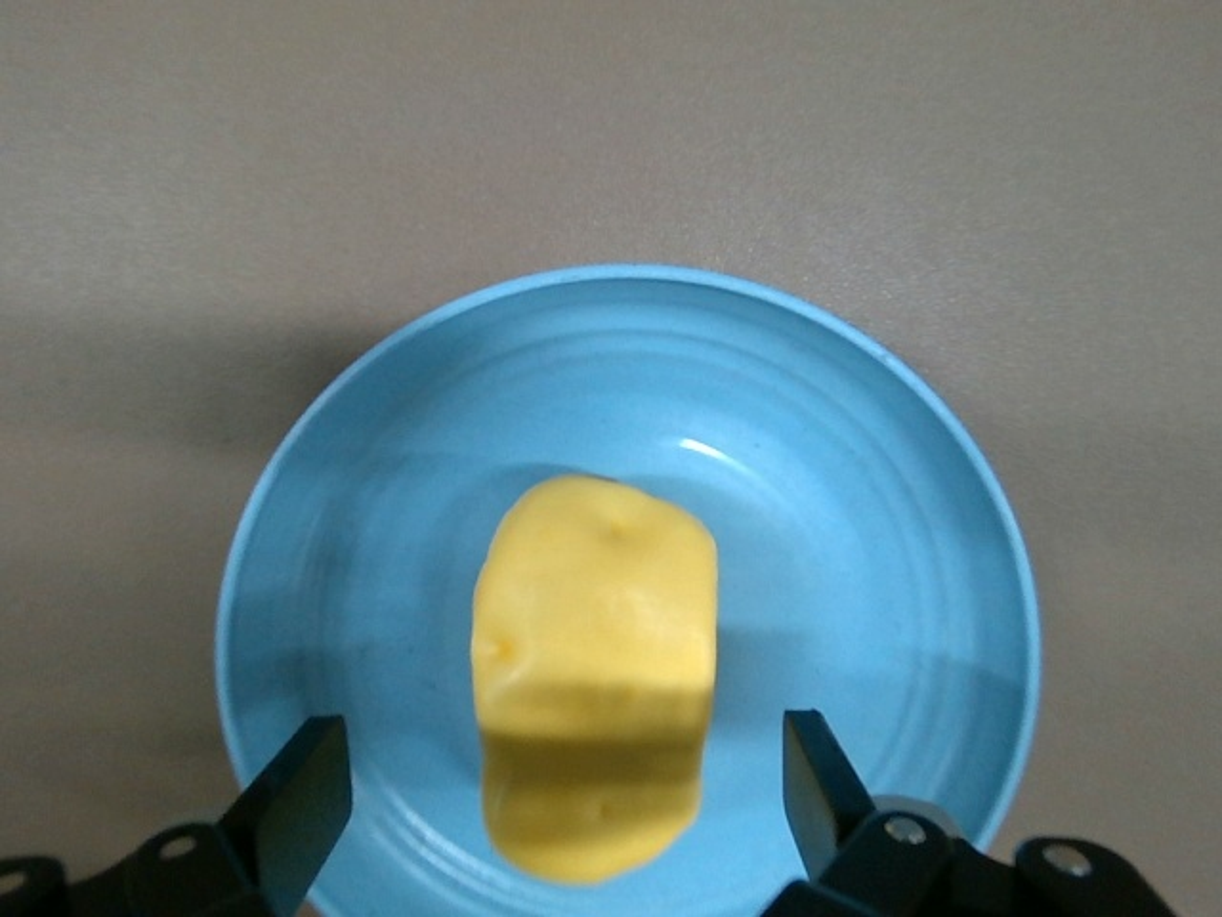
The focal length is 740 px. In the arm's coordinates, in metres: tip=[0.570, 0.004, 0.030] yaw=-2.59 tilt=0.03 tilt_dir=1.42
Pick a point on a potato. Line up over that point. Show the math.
Potato: at (596, 652)
Going straight down, the gripper lands at: (566, 730)
Gap right in the image ≈ 0.008 m
Gap up in the image ≈ 0.024 m
Image right, in the arm's axes = (cos(yaw), sin(yaw)) = (cos(-2.59), sin(-2.59)) = (-0.852, -0.524)
Image up, in the arm's axes = (-sin(yaw), cos(yaw)) = (0.524, -0.852)
Move = gap right * image right + gap up * image up = 0.008 * (-0.852, -0.524) + 0.024 * (0.524, -0.852) = (0.006, -0.025) m
New position = tip + move = (0.570, 0.004) + (0.006, -0.025) = (0.576, -0.021) m
Length of the move = sqrt(0.006^2 + (-0.025)^2) = 0.026 m
Lined up already (within 0.02 m)? 0.026 >= 0.02, so no
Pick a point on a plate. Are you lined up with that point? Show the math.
Plate: at (860, 497)
Going straight down, the gripper lands at: (566, 730)
Gap right in the image ≈ 0.071 m
Gap up in the image ≈ 0.047 m
Image right, in the arm's axes = (cos(yaw), sin(yaw)) = (cos(-2.59), sin(-2.59)) = (-0.852, -0.524)
Image up, in the arm's axes = (-sin(yaw), cos(yaw)) = (0.524, -0.852)
Move = gap right * image right + gap up * image up = 0.071 * (-0.852, -0.524) + 0.047 * (0.524, -0.852) = (-0.036, -0.077) m
New position = tip + move = (0.570, 0.004) + (-0.036, -0.077) = (0.534, -0.073) m
Length of the move = sqrt((-0.036)^2 + (-0.077)^2) = 0.085 m
Lined up (within 0.02 m)? 0.085 >= 0.02, so no
